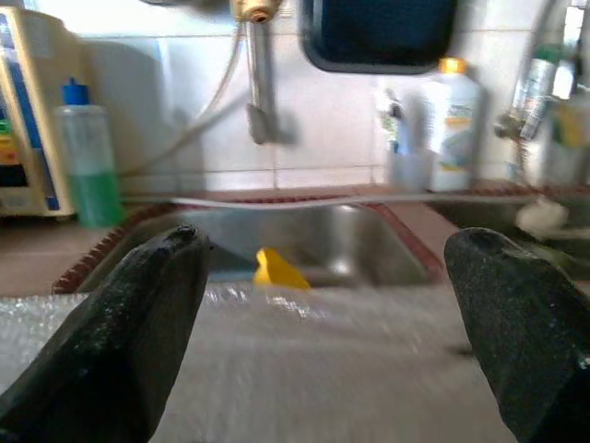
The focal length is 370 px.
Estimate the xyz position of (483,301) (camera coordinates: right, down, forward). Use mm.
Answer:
(43, 19, 83)

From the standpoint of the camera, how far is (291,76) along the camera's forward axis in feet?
2.15

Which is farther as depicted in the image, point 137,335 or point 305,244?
point 305,244

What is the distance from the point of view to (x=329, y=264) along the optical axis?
2.187 ft

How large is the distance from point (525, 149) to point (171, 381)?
753 mm

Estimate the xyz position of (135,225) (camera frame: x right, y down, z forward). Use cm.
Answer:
(-24.5, 1.2, 57.3)

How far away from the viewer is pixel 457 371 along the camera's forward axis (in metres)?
0.24

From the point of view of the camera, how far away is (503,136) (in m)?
0.70

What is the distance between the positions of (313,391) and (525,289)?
187mm

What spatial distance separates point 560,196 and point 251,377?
26.46 inches

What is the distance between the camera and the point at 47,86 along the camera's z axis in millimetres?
488

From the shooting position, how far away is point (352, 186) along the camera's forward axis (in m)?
0.71

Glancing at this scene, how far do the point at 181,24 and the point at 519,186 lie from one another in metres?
0.67

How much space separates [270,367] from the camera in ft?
0.81

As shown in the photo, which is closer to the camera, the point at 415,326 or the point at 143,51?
the point at 415,326

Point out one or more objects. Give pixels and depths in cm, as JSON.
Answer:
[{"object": "yellow cap", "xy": [452, 65], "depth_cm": 62.0}, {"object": "steel sink", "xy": [323, 240], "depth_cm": 65.8}, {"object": "tap", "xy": [257, 69], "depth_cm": 63.2}, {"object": "blue cap", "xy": [76, 93], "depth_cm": 48.4}]

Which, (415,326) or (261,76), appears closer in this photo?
(415,326)

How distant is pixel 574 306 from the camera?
0.06 meters
